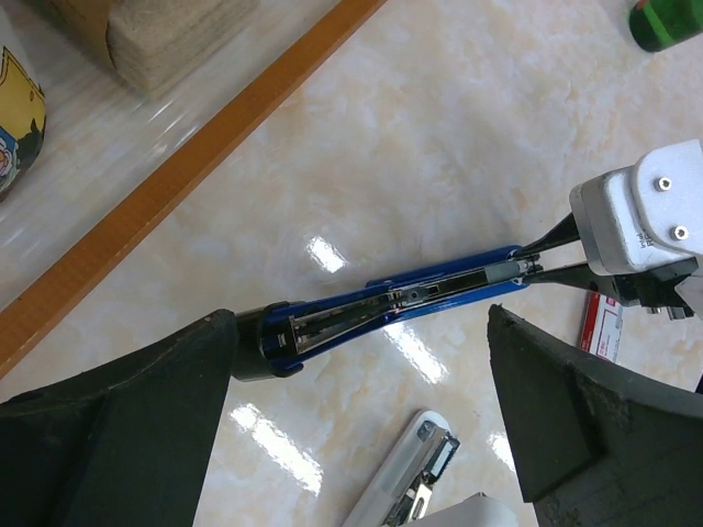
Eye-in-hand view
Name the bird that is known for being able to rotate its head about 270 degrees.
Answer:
The owl
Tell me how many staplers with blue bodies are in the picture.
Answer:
One
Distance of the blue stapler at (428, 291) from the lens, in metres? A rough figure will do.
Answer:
0.29
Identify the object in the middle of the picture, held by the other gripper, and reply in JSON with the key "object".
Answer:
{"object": "blue stapler"}
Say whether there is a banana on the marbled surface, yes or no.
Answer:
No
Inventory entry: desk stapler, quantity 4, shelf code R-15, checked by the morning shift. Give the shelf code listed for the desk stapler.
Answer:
R-15
